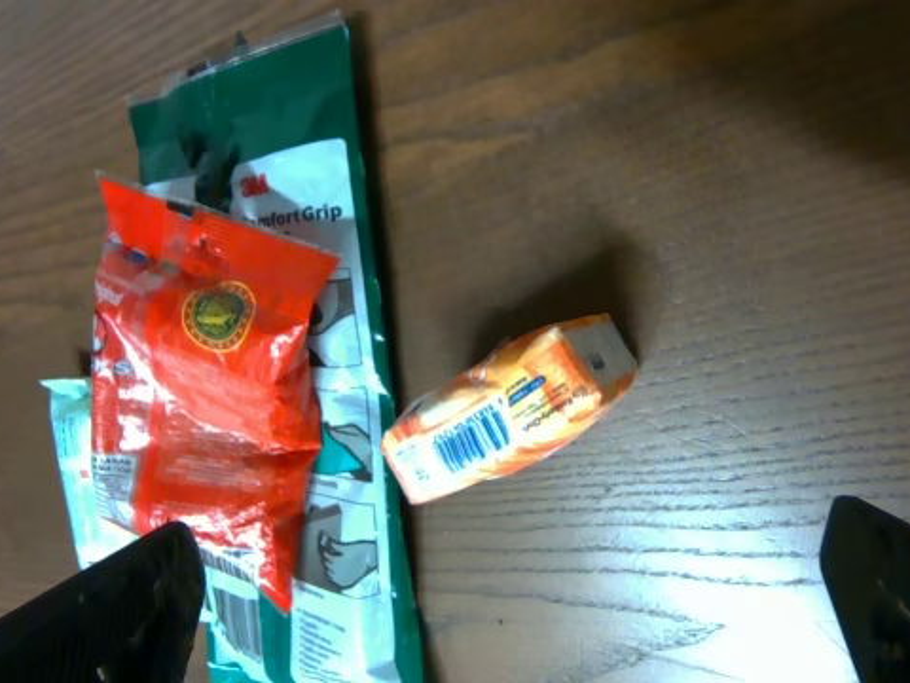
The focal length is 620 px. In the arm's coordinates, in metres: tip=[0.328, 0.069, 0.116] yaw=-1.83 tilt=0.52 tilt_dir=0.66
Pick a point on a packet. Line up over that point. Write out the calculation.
Packet: at (484, 427)
Where the gripper would land: (652, 400)
Error right in the image ≈ -0.038 m
Error up in the image ≈ -0.001 m
Image right, in the arm's axes = (cos(yaw), sin(yaw)) = (cos(-1.83), sin(-1.83)) = (-0.256, -0.967)
Image up, in the arm's axes = (-sin(yaw), cos(yaw)) = (0.967, -0.256)
Move = error right * image right + error up * image up = -0.038 * (-0.256, -0.967) + (-0.001) * (0.967, -0.256) = (0.009, 0.037) m
Goal = tip + move = (0.328, 0.069) + (0.009, 0.037) = (0.337, 0.106) m
Distance to move = sqrt(0.009^2 + 0.037^2) = 0.038 m
Already lined up (within 0.02 m)? 0.038 >= 0.02, so no
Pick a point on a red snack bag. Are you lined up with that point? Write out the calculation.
Red snack bag: at (209, 285)
Where the gripper would land: (652, 400)
Error right in the image ≈ -0.151 m
Error up in the image ≈ 0.038 m
Image right, in the arm's axes = (cos(yaw), sin(yaw)) = (cos(-1.83), sin(-1.83)) = (-0.256, -0.967)
Image up, in the arm's axes = (-sin(yaw), cos(yaw)) = (0.967, -0.256)
Move = error right * image right + error up * image up = -0.151 * (-0.256, -0.967) + 0.038 * (0.967, -0.256) = (0.075, 0.136) m
Goal = tip + move = (0.328, 0.069) + (0.075, 0.136) = (0.403, 0.205) m
Distance to move = sqrt(0.075^2 + 0.136^2) = 0.155 m
Lined up (within 0.02 m)? 0.155 >= 0.02, so no
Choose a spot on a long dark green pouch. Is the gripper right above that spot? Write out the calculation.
Long dark green pouch: at (247, 126)
Where the gripper would land: (652, 400)
Error right in the image ≈ -0.167 m
Error up in the image ≈ 0.102 m
Image right, in the arm's axes = (cos(yaw), sin(yaw)) = (cos(-1.83), sin(-1.83)) = (-0.256, -0.967)
Image up, in the arm's axes = (-sin(yaw), cos(yaw)) = (0.967, -0.256)
Move = error right * image right + error up * image up = -0.167 * (-0.256, -0.967) + 0.102 * (0.967, -0.256) = (0.141, 0.135) m
Goal = tip + move = (0.328, 0.069) + (0.141, 0.135) = (0.469, 0.204) m
Distance to move = sqrt(0.141^2 + 0.135^2) = 0.195 m
Lined up (within 0.02 m)? 0.195 >= 0.02, so no
